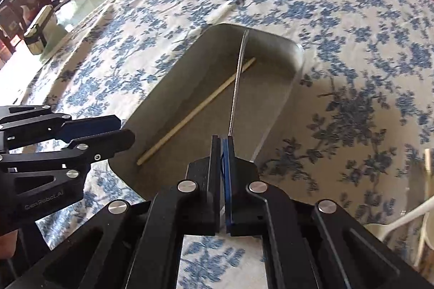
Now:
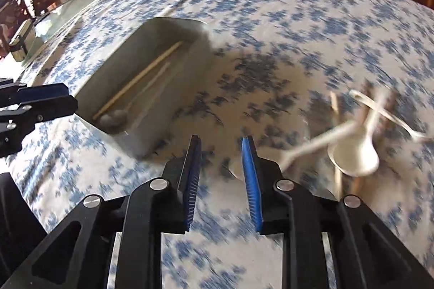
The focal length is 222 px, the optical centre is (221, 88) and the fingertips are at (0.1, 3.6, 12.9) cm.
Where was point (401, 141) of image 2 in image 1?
out of view
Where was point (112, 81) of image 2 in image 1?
[165, 109]
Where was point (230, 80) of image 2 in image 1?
[323, 125]
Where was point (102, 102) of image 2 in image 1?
[150, 141]
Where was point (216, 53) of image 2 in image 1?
[302, 81]
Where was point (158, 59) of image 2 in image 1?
[226, 83]
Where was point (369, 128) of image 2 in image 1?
out of view
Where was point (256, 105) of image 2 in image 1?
[354, 163]
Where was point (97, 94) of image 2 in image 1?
[145, 127]
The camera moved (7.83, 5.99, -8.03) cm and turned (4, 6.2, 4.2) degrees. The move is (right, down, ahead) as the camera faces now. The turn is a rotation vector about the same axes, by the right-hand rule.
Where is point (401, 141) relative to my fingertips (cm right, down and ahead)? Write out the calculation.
Match in image 1: out of view, so can't triangulate
Depth ≈ 20.6 cm
Right of the camera ≈ 22.8 cm
Down from the camera ≈ 6.7 cm
From the fingertips = (right, down, depth) − fingertips = (22.8, 6.7, 20.6) − (0.1, 3.6, 12.9) = (22.7, 3.1, 7.7) cm
Would the fingertips close on that exact spot? no
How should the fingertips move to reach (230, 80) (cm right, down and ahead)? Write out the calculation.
Match in image 1: (323, 125)
Lens distortion: too large to triangulate
Depth ≈ 30.9 cm
Right of the camera = (x − centre x) × depth / focal length = (230 − 221) × 30.9 / 222 = 1.3 cm
Down from the camera = (y − centre y) × depth / focal length = (80 − 88) × 30.9 / 222 = -1.1 cm
From the fingertips = (right, down, depth) − fingertips = (1.3, -1.1, 30.9) − (0.1, 3.6, 12.9) = (1.2, -4.7, 18.0) cm
Would the fingertips close on that exact spot? no
